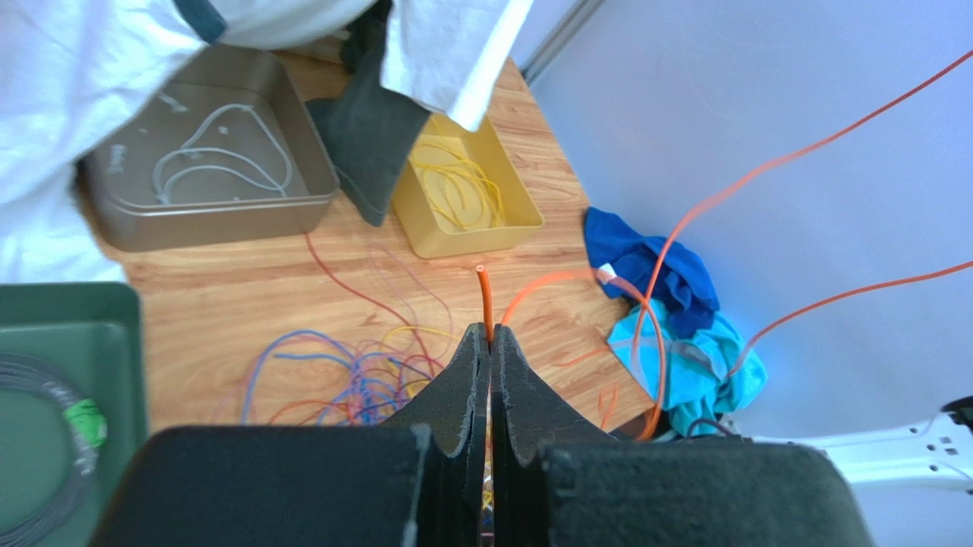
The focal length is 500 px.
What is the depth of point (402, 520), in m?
0.030
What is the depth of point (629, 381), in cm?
70.3
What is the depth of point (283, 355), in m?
0.419
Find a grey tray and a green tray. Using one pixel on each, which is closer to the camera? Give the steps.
Grey tray: at (217, 211), depth ≈ 39.2 cm
Green tray: at (72, 321), depth ≈ 33.5 cm
Compare the depths: 33.5 < 39.2
Closer: green tray
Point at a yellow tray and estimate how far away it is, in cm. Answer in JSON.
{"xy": [437, 240], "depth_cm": 54.3}
